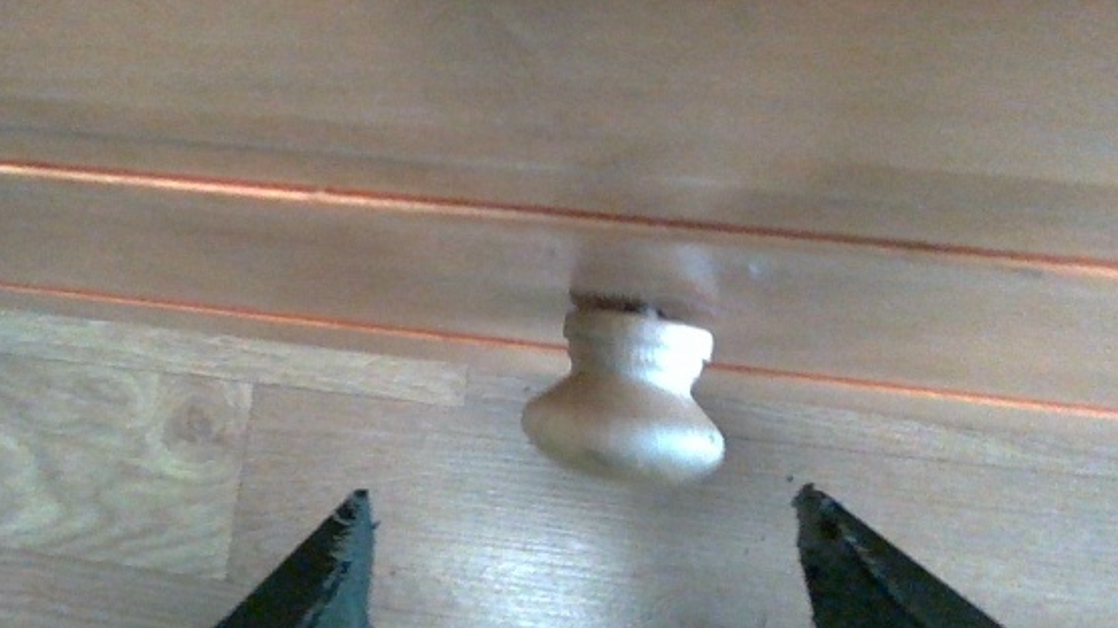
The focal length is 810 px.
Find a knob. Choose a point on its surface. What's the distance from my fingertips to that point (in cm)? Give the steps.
Where the fingertips would meet: pixel (570, 511), depth ≈ 10.0 cm
Knob: pixel (620, 416), depth ≈ 9.0 cm
Ahead = object depth - fingertip depth = 9.0 - 10.0 = -1.0 cm
Right of the fingertips ≈ 0.5 cm
Down from the fingertips ≈ -1.3 cm
Distance = sqrt(ahead^2 + right^2 + down^2) = sqrt((-1.0)^2 + 0.5^2 + (-1.3)^2) = 1.7 cm
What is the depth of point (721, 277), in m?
0.09
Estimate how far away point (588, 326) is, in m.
0.09
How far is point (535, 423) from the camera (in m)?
0.10
